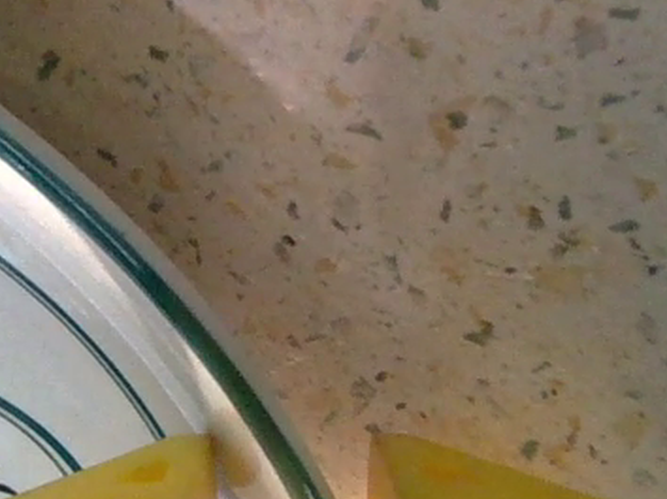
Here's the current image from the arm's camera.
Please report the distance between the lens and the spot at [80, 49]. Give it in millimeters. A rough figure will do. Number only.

81

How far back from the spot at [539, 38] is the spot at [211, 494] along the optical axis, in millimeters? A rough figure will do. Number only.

21

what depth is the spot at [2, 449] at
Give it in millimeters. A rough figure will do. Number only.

113

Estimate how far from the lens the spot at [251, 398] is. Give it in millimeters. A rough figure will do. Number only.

80

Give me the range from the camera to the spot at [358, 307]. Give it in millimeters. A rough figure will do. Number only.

88

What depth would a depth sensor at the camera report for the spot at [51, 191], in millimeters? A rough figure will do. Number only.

75

